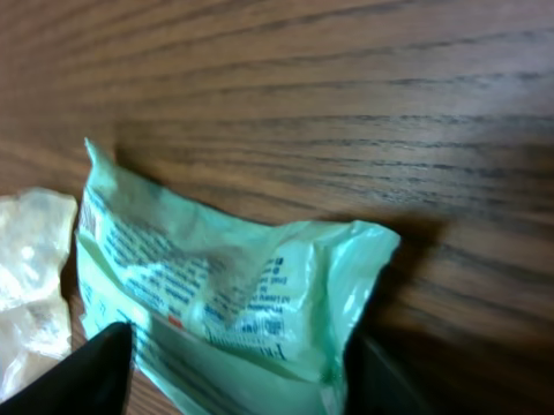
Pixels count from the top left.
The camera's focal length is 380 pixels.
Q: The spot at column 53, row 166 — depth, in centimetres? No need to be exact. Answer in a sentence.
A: In this image, the depth of the spot at column 53, row 166 is roughly 18 cm.
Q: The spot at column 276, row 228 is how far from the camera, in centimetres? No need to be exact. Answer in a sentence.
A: Looking through the camera, the spot at column 276, row 228 is about 11 cm away.
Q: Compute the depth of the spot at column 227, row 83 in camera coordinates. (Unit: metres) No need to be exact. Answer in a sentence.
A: From where the picture was taken, the spot at column 227, row 83 is about 0.12 m away.
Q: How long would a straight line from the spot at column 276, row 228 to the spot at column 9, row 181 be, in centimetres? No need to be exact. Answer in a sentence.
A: As the crow flies, the spot at column 276, row 228 to the spot at column 9, row 181 is 18 cm.
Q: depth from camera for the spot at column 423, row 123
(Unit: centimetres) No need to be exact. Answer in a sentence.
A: The depth of the spot at column 423, row 123 is 9 cm.
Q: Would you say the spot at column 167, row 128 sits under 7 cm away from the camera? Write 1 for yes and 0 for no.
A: 0
